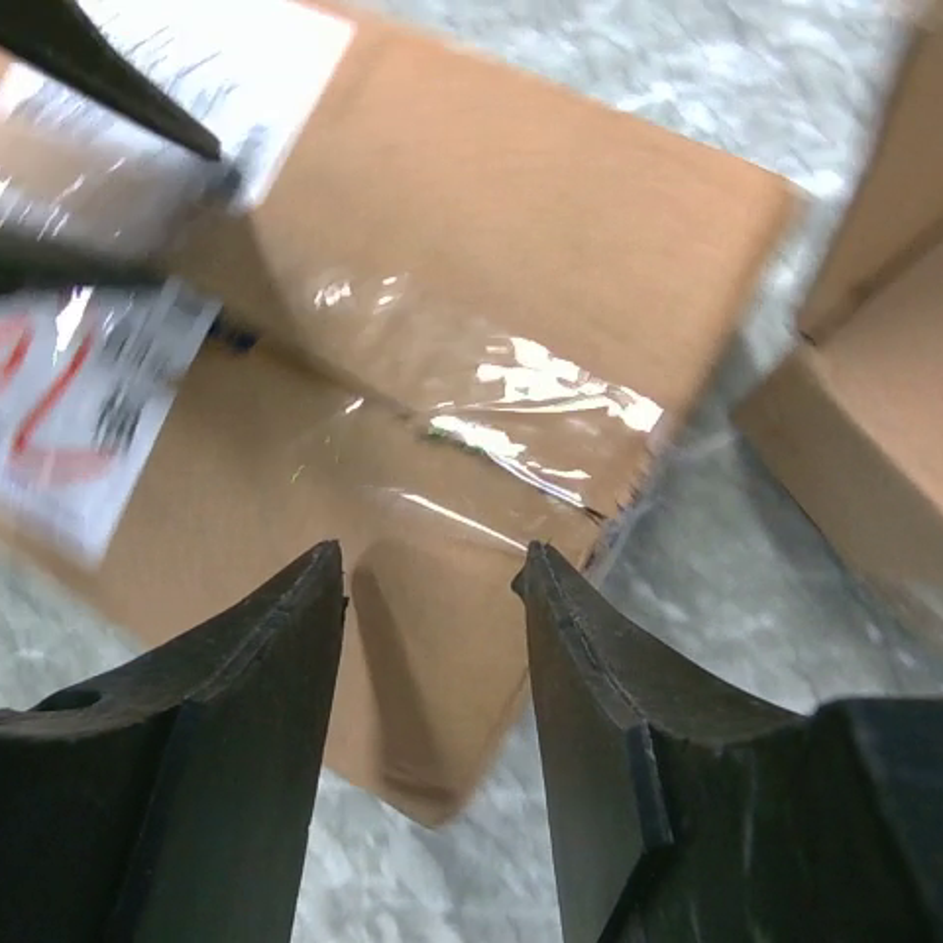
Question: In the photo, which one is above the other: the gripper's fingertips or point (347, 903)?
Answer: The gripper's fingertips.

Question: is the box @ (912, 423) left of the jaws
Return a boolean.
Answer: False

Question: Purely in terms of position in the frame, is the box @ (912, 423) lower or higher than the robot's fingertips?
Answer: Higher.

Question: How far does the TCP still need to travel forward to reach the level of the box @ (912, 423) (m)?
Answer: 0.006 m.

